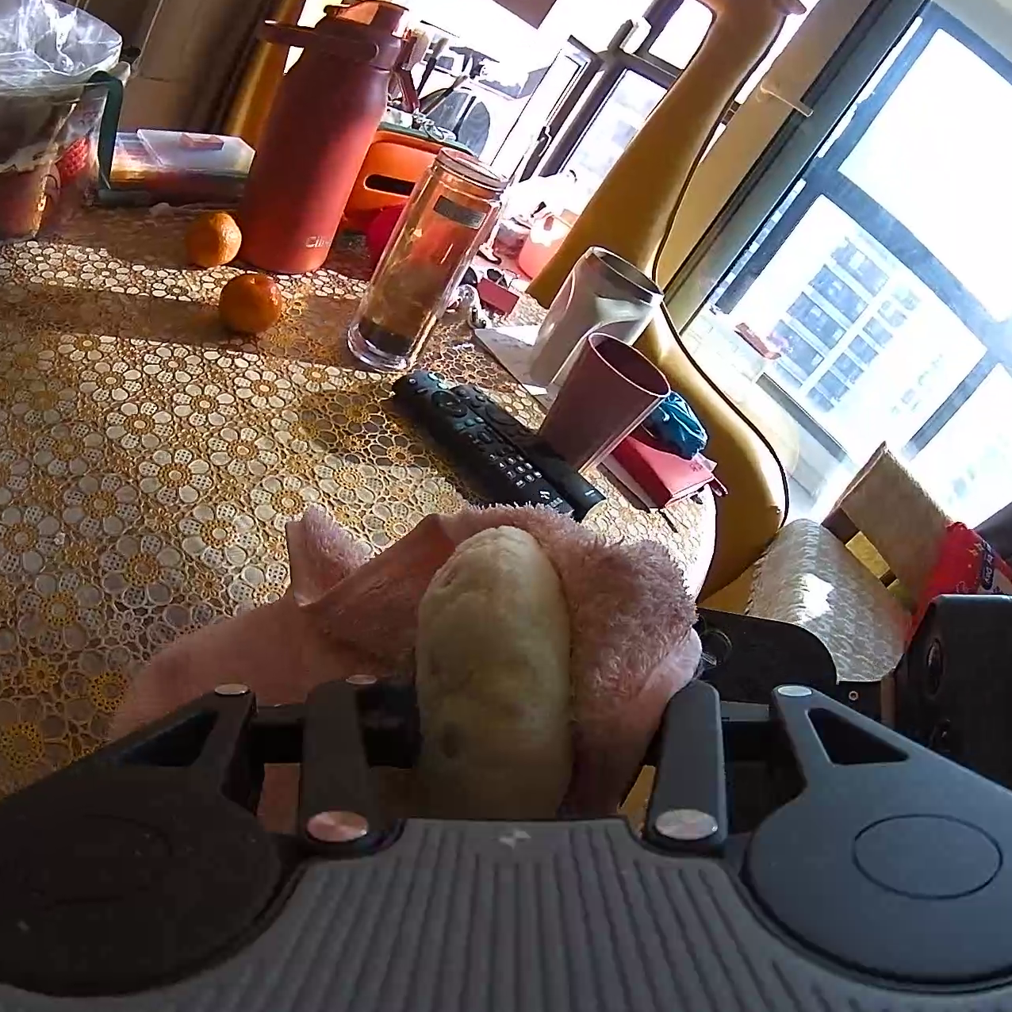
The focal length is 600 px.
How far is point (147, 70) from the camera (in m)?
1.08
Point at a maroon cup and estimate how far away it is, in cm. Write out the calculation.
Pixel: (613, 387)
Edge pixels: (567, 371), (629, 432)
Apparent size = sqrt((629 - 567)**2 + (432 - 371)**2) = 87 px
Physical size ~ 6.8 cm
Depth = focal length * physical size / apparent size = 600 * 6.8 / 87 = 46.9 cm
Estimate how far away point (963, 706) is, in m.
0.11
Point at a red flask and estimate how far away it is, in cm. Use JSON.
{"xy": [331, 101], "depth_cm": 39.2}
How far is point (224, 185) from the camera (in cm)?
50.9
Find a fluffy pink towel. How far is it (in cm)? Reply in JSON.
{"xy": [618, 676], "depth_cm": 9.7}
